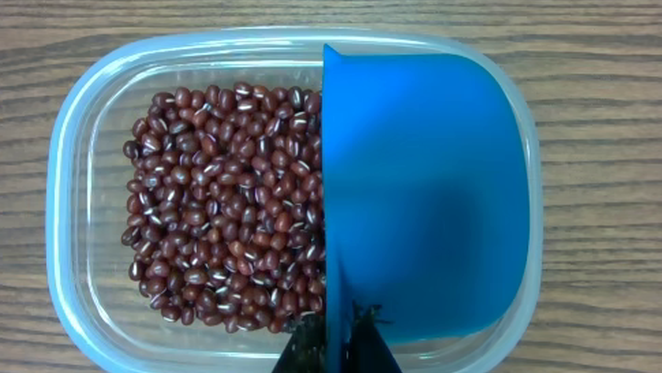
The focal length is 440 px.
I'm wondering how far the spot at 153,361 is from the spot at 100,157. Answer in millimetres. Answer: Around 73 mm.
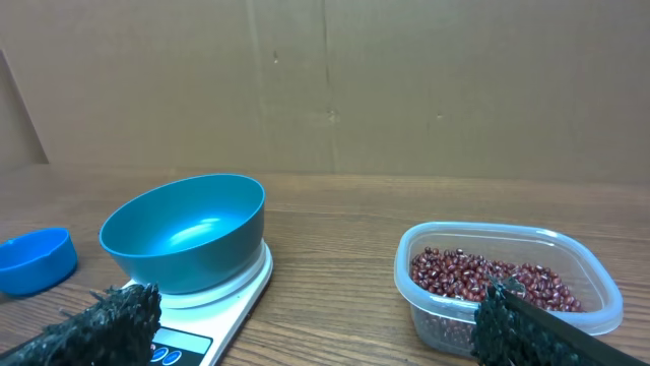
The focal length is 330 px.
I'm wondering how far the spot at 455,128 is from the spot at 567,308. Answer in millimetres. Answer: Around 362 mm.
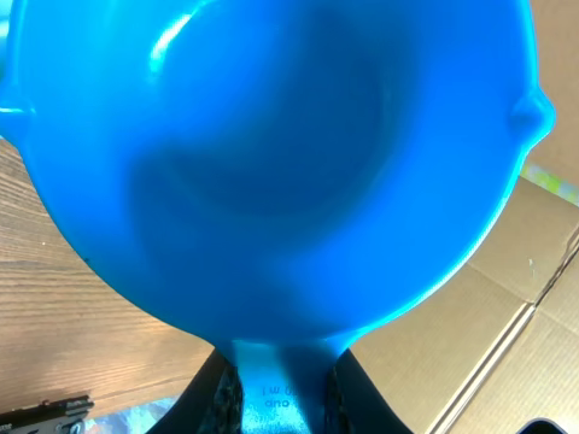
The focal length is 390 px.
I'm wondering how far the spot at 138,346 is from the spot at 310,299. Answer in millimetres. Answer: Around 591 mm.
